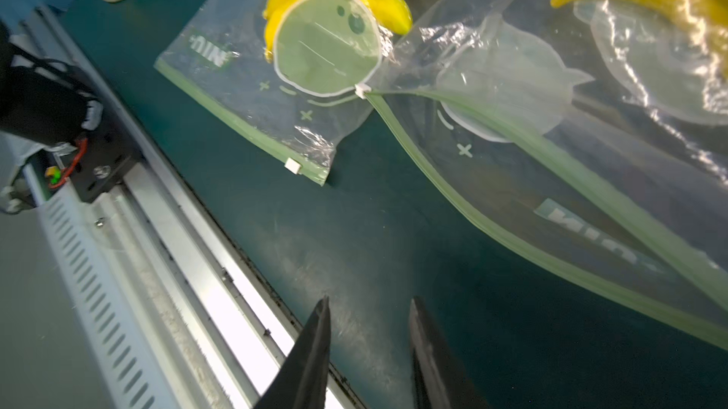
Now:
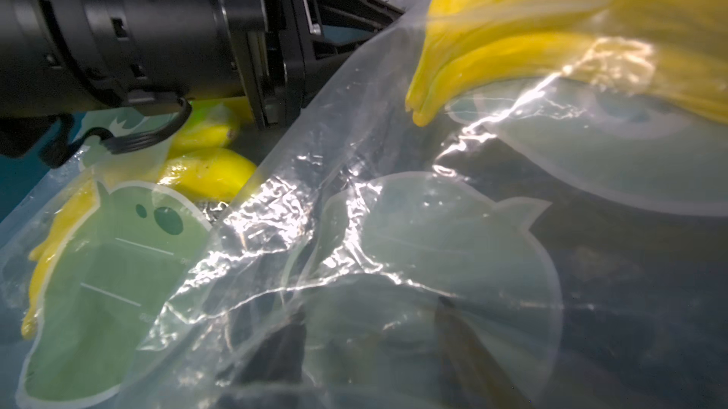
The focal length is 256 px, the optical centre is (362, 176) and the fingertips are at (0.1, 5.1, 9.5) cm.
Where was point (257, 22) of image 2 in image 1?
out of view
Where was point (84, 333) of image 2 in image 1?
[310, 66]
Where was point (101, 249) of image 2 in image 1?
[306, 25]
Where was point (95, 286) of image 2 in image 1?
[307, 45]
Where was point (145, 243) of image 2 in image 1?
[334, 32]
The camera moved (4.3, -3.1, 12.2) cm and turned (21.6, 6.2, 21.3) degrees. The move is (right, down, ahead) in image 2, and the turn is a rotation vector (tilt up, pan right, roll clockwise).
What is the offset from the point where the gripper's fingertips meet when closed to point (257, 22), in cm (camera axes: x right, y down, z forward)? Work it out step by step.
In image 1: out of view, so can't triangulate
Depth ≈ 9.8 cm
Right of the camera ≈ -4.0 cm
Down from the camera ≈ -5.5 cm
From the fingertips = (right, down, depth) - fingertips = (-4.0, -5.5, 9.8) - (0.1, 5.1, 9.5) = (-4.1, -10.6, 0.3) cm
Would closing now pinch that exact spot? no
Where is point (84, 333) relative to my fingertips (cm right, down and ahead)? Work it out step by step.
In image 1: (310, 66)
Lens distortion: small
With the camera's turn undone = (310, 66) rotated by (-21.6, -6.2, -21.3) degrees = (267, 195)
Parallax in x = 267 - 84 = 183 px
Pixels from centre = 267 - 362 = -95 px
Depth = (focal length × move right - pixels from centre × move ahead) / parallax = (256 × 4.3 - (-95) × 12.2) / 183 = (1100.8 - (-1159)) / 183 = 2259.8 / 183 = 12.3 cm
Right of the camera ≈ -13.4 cm
Down from the camera ≈ 7.1 cm
From the fingertips = (right, down, depth) - fingertips = (-13.4, 7.1, 12.3) - (0.1, 5.1, 9.5) = (-13.5, 2.0, 2.8) cm
Would closing now pinch that exact spot? no
